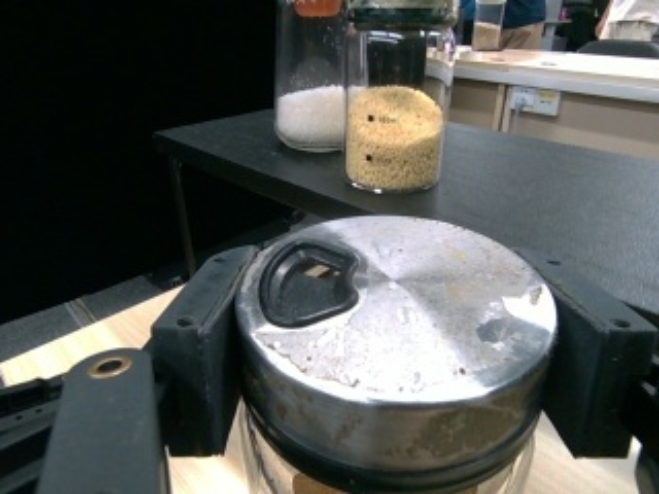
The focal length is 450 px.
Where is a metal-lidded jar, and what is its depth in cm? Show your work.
Position in the image: (398, 315)
Endpoints: (246, 355), (549, 352)
Span in the image = sqrt((549 - 246)^2 + (355 - 352)^2) = 303 px
Actual span: about 4.7 cm
Distance from the camera = focal length * actual span / span in the image = 450 * 4.7 / 303 = 7.0 cm
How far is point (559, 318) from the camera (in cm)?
8.0
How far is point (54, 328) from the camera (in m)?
1.379
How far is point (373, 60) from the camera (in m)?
0.224
